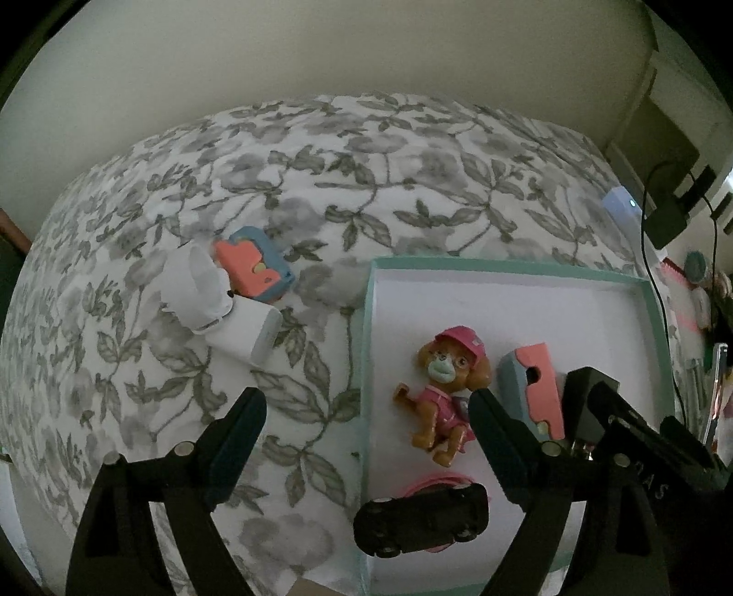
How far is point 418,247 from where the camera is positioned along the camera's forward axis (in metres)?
0.227

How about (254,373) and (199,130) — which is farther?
(199,130)

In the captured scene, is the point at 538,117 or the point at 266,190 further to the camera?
the point at 538,117

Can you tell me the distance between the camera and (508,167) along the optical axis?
0.872 ft

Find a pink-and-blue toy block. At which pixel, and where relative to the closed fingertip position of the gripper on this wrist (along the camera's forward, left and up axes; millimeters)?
(533, 394), offset (26, -111, -18)

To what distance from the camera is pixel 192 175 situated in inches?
11.07

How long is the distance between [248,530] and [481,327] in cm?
23.0

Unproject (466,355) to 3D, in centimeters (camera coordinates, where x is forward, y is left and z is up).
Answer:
(15.5, -5.9, -2.4)

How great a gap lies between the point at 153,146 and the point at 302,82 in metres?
0.298

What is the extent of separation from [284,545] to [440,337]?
181 mm

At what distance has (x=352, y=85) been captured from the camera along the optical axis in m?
0.353

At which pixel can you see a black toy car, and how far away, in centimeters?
[421, 514], 11.7 centimeters

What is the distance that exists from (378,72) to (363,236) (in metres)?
0.343

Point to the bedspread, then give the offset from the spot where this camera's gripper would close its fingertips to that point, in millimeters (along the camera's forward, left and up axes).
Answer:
[321, 184], offset (125, 43, 164)

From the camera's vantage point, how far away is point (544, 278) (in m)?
0.202

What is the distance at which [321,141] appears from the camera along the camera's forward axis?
0.287 meters

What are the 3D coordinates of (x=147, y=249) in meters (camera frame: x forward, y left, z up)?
(0.239, 0.243, 0.073)

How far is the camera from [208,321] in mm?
168

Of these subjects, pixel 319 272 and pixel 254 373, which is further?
pixel 319 272

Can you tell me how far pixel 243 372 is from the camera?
0.191m
